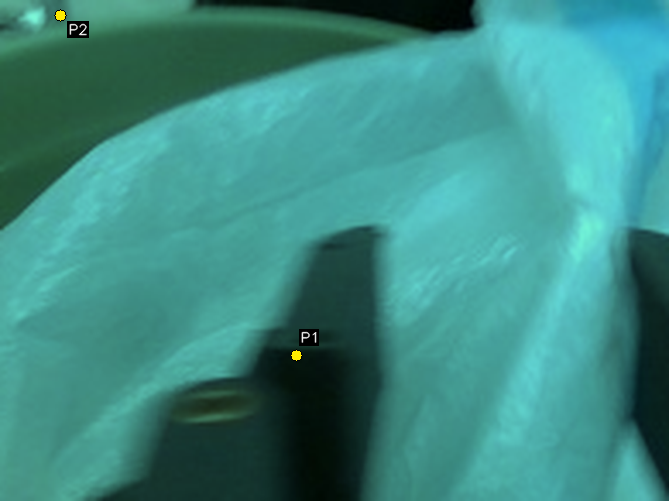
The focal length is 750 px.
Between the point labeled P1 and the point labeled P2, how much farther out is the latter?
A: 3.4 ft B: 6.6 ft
B
